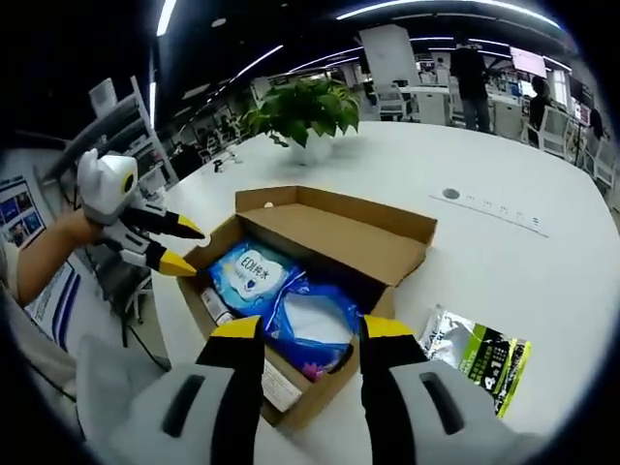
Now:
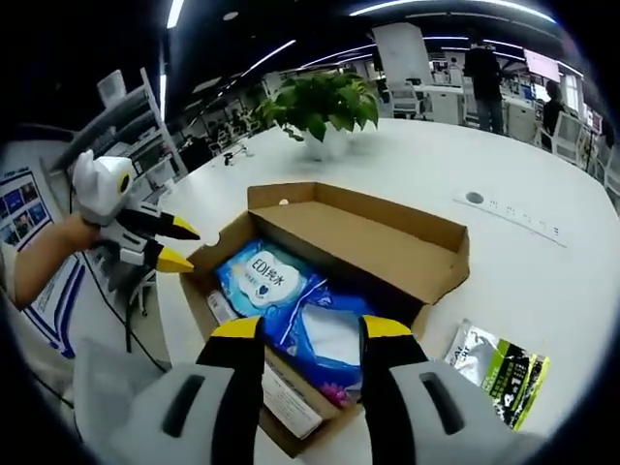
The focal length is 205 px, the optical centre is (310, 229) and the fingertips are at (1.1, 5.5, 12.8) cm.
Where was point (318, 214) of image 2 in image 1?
[300, 215]
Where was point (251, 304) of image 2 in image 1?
[240, 297]
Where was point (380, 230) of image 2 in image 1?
[356, 226]
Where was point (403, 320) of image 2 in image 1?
[370, 301]
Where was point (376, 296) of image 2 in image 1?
[348, 283]
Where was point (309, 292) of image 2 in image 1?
[290, 282]
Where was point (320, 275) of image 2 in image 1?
[300, 267]
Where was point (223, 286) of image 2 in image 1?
[215, 283]
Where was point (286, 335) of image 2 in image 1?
[270, 322]
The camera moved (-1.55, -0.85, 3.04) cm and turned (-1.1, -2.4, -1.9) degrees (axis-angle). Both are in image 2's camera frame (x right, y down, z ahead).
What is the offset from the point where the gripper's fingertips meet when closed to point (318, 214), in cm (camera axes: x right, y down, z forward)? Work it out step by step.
In image 1: (300, 215)
Lens distortion: small
With the camera's turn undone = (300, 215) rotated by (1.1, 2.4, 1.9) degrees = (309, 211)
Parallax in x = 309 - 318 = -9 px, too small to triangulate
Estimated depth ≈ 33.3 cm
Right of the camera = (x - centre x) * depth / focal length = (318 - 310) * 33.3 / 205 = 1.3 cm
Down from the camera = (y - centre y) * depth / focal length = (214 - 229) * 33.3 / 205 = -2.4 cm
Offset = (right, down, depth) - fingertips = (1.3, -2.4, 33.3) - (1.1, 5.5, 12.8) = (0.2, -7.9, 20.5) cm
If I closed now, would that point be between the fingertips? no
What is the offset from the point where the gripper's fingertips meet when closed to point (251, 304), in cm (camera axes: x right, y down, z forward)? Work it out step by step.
In image 1: (240, 297)
Lens distortion: small
With the camera's turn undone = (240, 297) rotated by (1.1, 2.4, 1.9) degrees = (248, 290)
Parallax in y = 290 - 304 = -14 px
Pixels from centre = 290 - 229 = 61 px
Depth = (focal length * move down - pixels from centre * move ahead) / parallax = (205 * (-0.85) - 61 * 3.04) / (-14) = (-174.25 - 185.44) / (-14) = -359.69 / (-14) = 25.7 cm
Right of the camera ≈ -8.0 cm
Down from the camera ≈ 10.3 cm
Offset = (right, down, depth) - fingertips = (-8.0, 10.3, 25.7) - (1.1, 5.5, 12.8) = (-9.1, 4.8, 12.9) cm
If I closed now, would that point be between the fingertips? no
